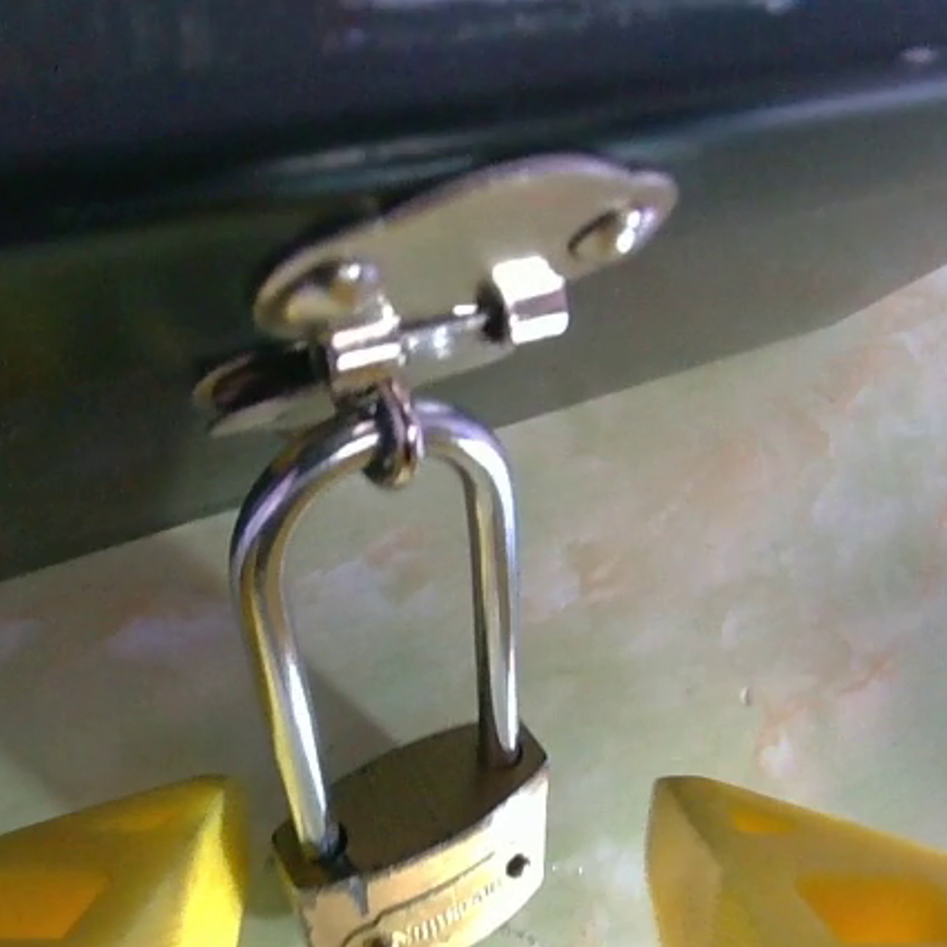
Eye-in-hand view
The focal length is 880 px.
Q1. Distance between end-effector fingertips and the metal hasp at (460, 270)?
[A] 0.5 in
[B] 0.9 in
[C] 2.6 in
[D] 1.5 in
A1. [C] 2.6 in

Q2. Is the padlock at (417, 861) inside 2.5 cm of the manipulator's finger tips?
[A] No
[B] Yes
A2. [B] Yes

